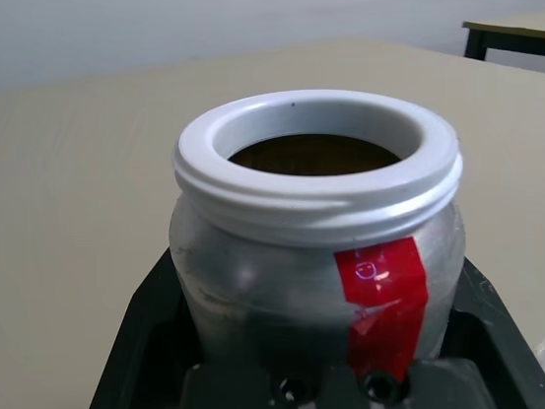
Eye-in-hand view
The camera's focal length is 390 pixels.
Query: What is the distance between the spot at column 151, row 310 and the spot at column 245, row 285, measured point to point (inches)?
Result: 1.1
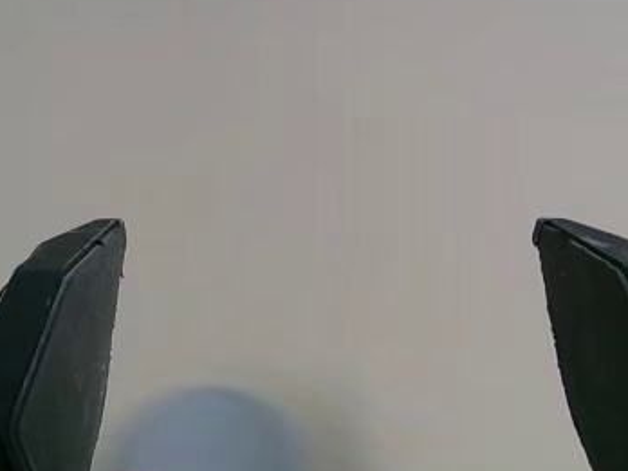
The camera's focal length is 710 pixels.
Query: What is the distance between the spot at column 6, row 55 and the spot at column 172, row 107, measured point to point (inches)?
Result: 3.6
